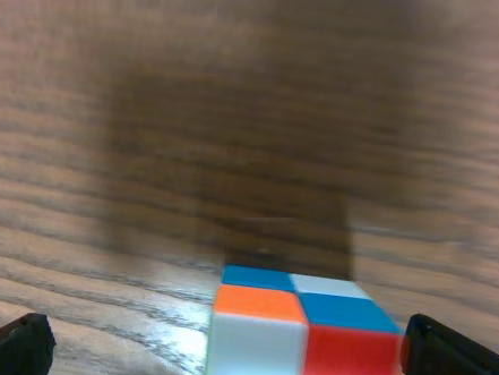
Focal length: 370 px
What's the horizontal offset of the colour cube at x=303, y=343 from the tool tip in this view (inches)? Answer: Right 0.9 in
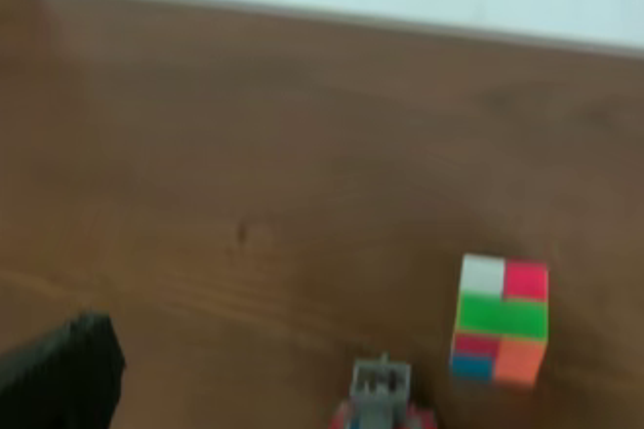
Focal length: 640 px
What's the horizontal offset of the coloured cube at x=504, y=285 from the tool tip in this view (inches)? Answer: Right 2.1 in
